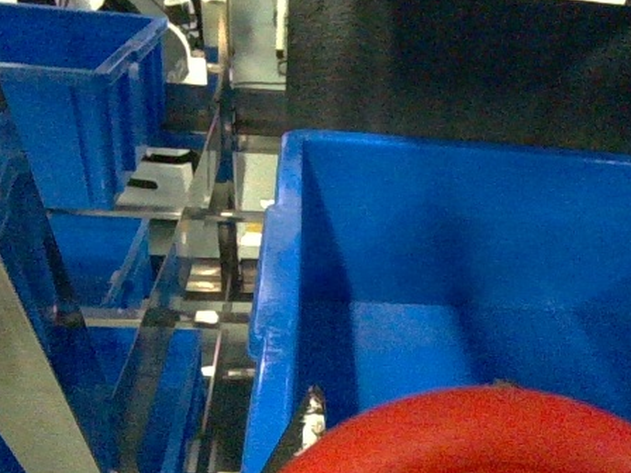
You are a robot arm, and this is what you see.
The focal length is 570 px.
**Question:** which one closer to camera, the surface at (572, 26) or the surface at (588, 307)?
**Answer:** The surface at (572, 26).

**Question:** need distance the surface at (350, 48) to the surface at (338, 20)
In metres, please.
**Answer:** 0.02 meters.

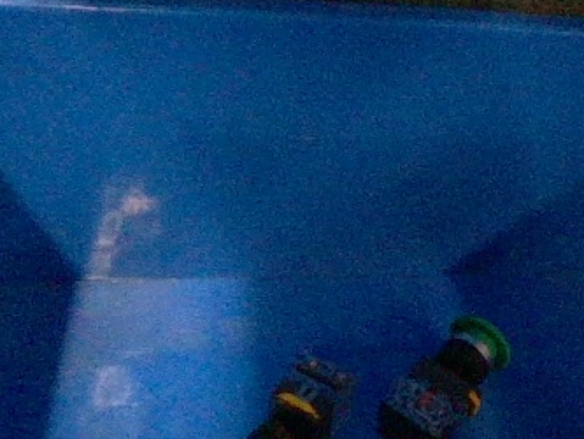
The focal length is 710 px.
**Question:** which one closer to camera, the surface at (65, 137) or the surface at (302, 290)?
**Answer:** The surface at (65, 137).

**Question:** need distance the blue bin at (270, 165) to the surface at (400, 364)
In metres, please.
**Answer:** 0.13 meters.

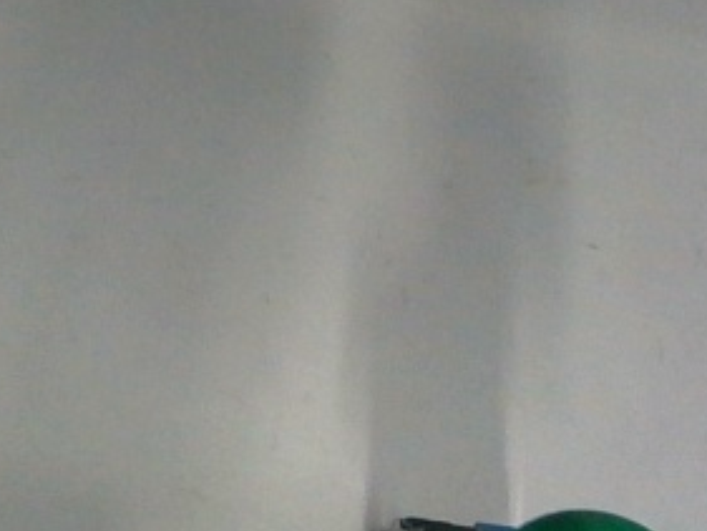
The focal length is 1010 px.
**Question:** which one closer to camera, the surface at (695, 127) or the surface at (552, 527)?
**Answer:** The surface at (552, 527).

**Question:** need distance the surface at (552, 527) to the surface at (71, 227)
In metres, please.
**Answer:** 0.12 meters.

